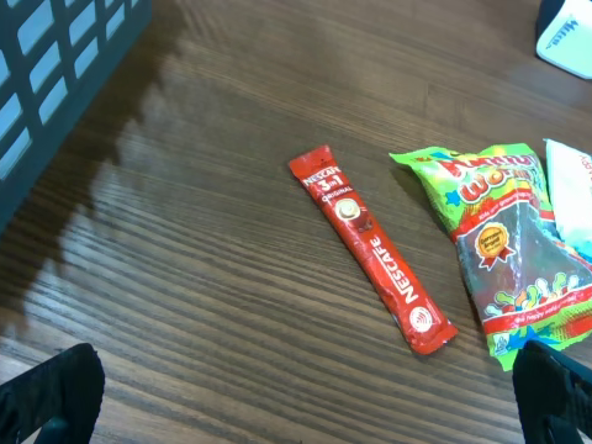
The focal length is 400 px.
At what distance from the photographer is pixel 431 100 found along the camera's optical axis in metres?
0.36

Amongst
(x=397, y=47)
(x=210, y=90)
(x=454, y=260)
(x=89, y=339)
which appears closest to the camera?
(x=89, y=339)

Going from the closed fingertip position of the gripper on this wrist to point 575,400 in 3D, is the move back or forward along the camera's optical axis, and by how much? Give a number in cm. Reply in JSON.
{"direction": "back", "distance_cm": 2.4}

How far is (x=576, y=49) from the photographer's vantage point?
42.2 centimetres

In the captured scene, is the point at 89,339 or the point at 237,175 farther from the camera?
the point at 237,175

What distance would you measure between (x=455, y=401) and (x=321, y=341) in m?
0.09

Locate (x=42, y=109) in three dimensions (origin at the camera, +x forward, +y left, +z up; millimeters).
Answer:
(201, 125, 56)

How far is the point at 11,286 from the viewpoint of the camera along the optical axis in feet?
0.70

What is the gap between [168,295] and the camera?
23.1 cm

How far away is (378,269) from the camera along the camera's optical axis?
255 millimetres

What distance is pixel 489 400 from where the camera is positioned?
0.24 metres

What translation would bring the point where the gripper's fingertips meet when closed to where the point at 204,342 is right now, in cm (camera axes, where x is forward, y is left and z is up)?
(12.8, 5.3, -3.3)

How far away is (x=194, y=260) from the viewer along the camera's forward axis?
0.24 meters

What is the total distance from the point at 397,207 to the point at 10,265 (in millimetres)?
245

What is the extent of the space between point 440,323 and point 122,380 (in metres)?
0.18

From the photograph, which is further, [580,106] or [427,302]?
[580,106]

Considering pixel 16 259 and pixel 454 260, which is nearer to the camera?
pixel 16 259

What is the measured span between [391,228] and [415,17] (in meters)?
0.27

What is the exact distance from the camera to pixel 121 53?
29.3 centimetres

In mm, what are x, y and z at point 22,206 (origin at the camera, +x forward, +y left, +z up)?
(236, 158, 9)

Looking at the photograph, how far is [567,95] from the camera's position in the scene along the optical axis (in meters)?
0.42

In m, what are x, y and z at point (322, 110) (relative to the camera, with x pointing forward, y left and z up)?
(0.327, -0.022, 0.091)

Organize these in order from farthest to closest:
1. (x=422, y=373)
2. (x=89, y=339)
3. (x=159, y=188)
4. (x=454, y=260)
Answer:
(x=454, y=260) > (x=159, y=188) > (x=422, y=373) > (x=89, y=339)

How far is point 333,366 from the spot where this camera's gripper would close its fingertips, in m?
0.15

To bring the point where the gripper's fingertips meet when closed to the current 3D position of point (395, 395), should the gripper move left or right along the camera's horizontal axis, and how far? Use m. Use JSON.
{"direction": "right", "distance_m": 0.056}

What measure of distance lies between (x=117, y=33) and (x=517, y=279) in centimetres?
29.7

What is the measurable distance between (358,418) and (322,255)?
99 mm
